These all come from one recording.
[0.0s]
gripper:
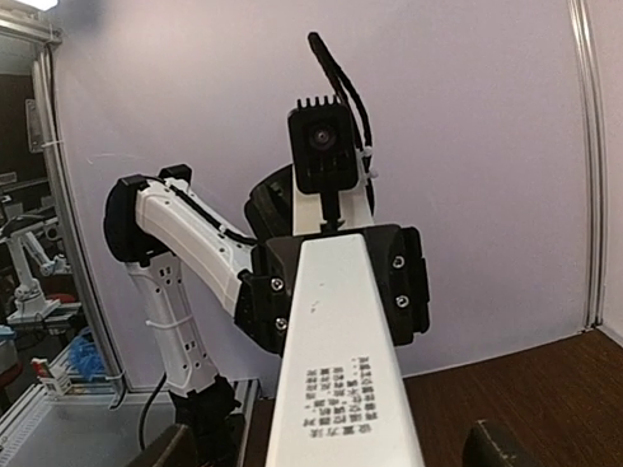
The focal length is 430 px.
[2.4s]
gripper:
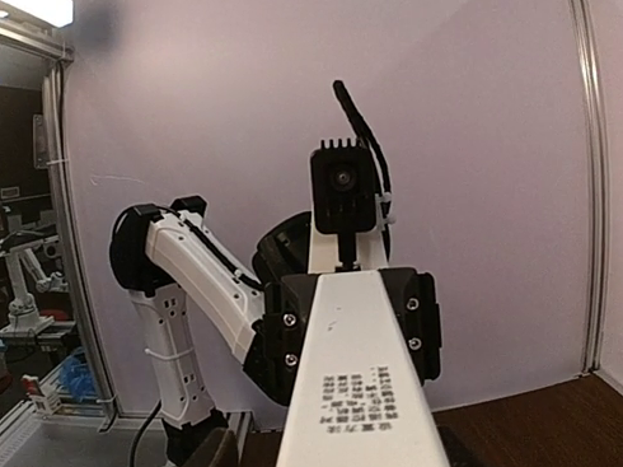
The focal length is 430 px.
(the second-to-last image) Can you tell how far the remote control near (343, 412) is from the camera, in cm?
Close to 8.1 centimetres.
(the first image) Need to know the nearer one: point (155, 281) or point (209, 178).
Looks like point (155, 281).
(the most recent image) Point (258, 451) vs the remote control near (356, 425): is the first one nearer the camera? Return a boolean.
false
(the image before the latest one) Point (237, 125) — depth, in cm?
That's 70.4 centimetres.
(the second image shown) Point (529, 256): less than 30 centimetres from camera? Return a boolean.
false
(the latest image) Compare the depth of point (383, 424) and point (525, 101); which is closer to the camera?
Point (383, 424) is closer to the camera.
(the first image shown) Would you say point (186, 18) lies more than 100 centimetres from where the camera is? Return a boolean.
false
